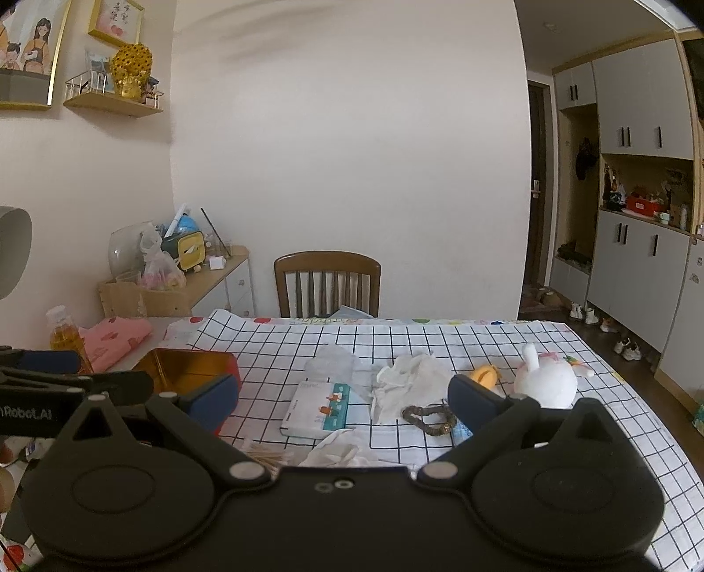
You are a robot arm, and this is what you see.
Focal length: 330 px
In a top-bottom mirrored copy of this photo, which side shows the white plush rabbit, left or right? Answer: Right
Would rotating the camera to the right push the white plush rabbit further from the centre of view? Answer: No
